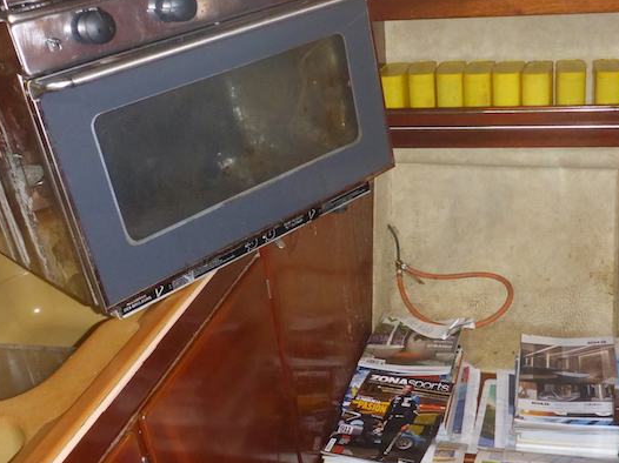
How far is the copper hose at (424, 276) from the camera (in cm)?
194.0
